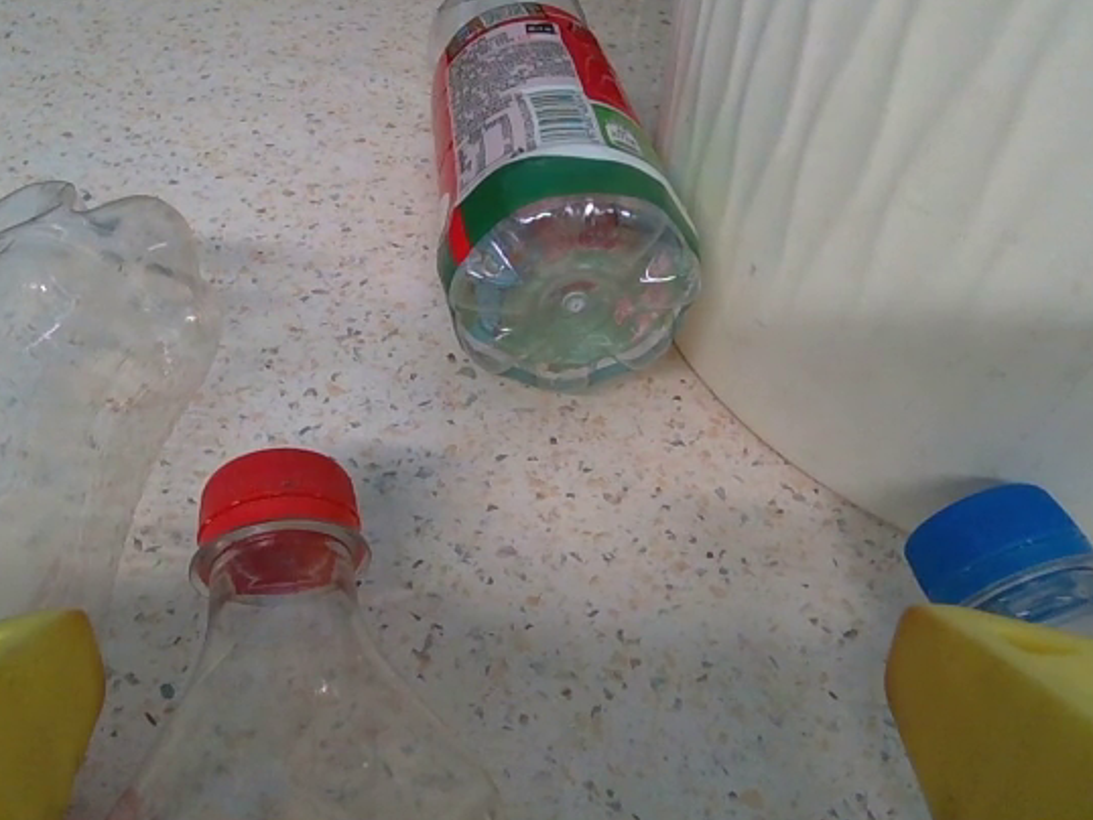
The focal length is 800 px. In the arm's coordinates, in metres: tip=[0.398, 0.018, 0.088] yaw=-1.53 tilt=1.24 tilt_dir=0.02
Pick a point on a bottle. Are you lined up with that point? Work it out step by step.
Bottle: at (569, 244)
Where the gripper would land if it went straight down: (470, 785)
Error right in the image ≈ 0.019 m
Error up in the image ≈ 0.099 m
Image right, in the arm's axes = (cos(yaw), sin(yaw)) = (cos(-1.53), sin(-1.53)) = (0.041, -0.999)
Image up, in the arm's axes = (-sin(yaw), cos(yaw)) = (0.999, 0.041)
Move = error right × image right + error up × image up = 0.019 × (0.041, -0.999) + 0.099 × (0.999, 0.041) = (0.100, -0.015) m
New position = tip + move = (0.398, 0.018) + (0.100, -0.015) = (0.498, 0.003) m
Distance to move = √(0.100² + (-0.015)²) = 0.101 m
Lined up (within 0.02 m)? 0.101 ≥ 0.02, so no
